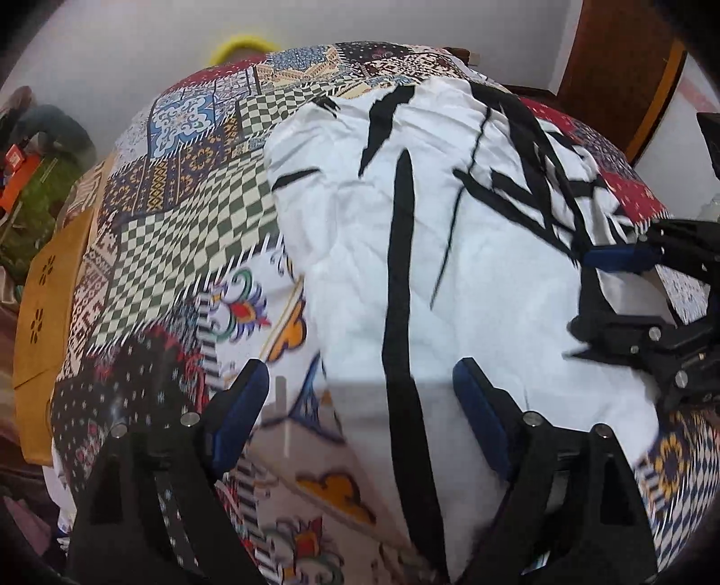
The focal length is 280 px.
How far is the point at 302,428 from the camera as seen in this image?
0.121 meters

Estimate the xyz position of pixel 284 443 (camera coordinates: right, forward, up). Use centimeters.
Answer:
(-3.9, 12.1, -7.8)

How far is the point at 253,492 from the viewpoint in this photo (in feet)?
0.363

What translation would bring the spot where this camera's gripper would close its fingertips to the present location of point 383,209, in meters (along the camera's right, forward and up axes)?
(0.011, 0.004, 0.075)

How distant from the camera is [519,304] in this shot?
0.123m

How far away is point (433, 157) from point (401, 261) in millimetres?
64

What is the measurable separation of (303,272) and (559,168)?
0.187m

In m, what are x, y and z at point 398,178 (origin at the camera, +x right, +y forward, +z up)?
(0.020, 0.136, 0.059)

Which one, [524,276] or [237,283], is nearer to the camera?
[524,276]

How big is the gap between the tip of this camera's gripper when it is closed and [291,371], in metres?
0.038

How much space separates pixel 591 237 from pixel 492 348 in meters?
0.123

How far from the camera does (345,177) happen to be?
140 mm

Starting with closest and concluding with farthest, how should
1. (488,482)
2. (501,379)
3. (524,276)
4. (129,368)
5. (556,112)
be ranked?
(488,482), (501,379), (524,276), (129,368), (556,112)

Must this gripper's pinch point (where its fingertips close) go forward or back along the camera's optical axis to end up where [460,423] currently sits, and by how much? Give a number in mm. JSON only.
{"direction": "back", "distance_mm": 35}

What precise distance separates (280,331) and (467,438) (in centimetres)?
11.1

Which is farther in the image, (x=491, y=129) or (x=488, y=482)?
(x=491, y=129)

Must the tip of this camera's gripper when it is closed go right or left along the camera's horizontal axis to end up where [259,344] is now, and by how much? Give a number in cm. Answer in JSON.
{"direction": "left", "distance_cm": 5.8}

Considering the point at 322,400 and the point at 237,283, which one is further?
the point at 237,283

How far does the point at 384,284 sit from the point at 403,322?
2.0 centimetres

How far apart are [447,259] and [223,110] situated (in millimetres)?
425

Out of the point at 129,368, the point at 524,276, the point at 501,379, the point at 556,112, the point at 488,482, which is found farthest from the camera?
the point at 556,112

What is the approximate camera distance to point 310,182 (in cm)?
14.3

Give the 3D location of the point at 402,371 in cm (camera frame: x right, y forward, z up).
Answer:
(1.7, 11.2, -3.4)

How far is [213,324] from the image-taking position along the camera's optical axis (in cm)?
15.6

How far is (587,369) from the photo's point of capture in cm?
9.9

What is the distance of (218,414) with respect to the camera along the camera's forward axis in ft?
0.236

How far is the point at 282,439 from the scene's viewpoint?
0.122m
